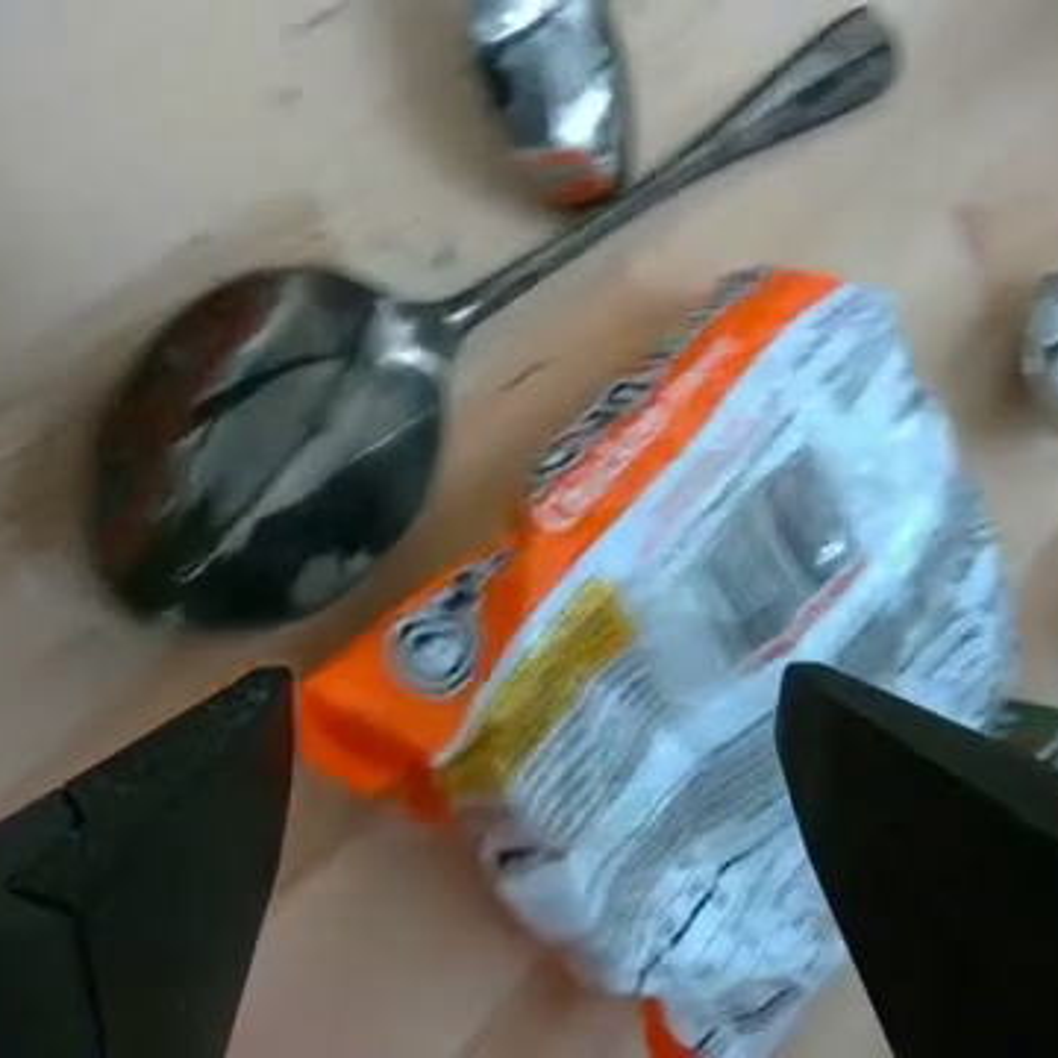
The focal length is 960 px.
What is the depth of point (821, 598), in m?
0.15
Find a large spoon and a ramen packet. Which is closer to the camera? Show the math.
Large spoon: at (271, 439), depth ≈ 11.4 cm
Ramen packet: at (747, 533), depth ≈ 13.9 cm
Compare the depths: 11.4 < 13.9
Closer to the camera: large spoon
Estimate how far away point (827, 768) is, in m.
0.10
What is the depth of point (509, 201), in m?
0.16
